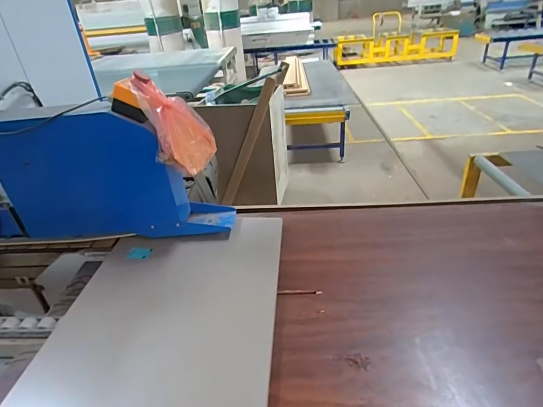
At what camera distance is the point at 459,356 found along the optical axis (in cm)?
64.9

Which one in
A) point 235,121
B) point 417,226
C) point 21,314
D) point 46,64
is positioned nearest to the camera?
point 417,226

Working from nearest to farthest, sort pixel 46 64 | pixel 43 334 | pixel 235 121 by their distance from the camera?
pixel 43 334, pixel 46 64, pixel 235 121

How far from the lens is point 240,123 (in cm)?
229.7

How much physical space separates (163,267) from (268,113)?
154.6cm

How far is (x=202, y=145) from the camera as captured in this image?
34.59 inches

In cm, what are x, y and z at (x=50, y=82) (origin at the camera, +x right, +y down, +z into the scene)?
(-107.2, -58.7, 168.9)

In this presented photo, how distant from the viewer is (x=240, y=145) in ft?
7.750

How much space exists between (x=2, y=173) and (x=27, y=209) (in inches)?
4.30

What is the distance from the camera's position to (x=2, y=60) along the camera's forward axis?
1027 mm

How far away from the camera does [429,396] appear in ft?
1.934

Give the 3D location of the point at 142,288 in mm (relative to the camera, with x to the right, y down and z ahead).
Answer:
(-309, 204, 833)

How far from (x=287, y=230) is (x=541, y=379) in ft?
2.015

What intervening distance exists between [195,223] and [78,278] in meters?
0.326

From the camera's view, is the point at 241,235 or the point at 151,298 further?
the point at 241,235

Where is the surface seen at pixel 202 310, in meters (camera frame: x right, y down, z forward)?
(-0.166, 0.255, 0.834)

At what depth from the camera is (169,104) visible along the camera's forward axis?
80.3 centimetres

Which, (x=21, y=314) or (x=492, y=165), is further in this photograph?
(x=492, y=165)

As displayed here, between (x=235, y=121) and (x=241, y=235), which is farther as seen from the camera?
(x=235, y=121)

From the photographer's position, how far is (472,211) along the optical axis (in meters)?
1.006

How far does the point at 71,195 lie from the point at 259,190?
5.101 feet

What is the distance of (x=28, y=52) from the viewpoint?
1.587m

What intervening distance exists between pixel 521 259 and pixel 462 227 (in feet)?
0.513
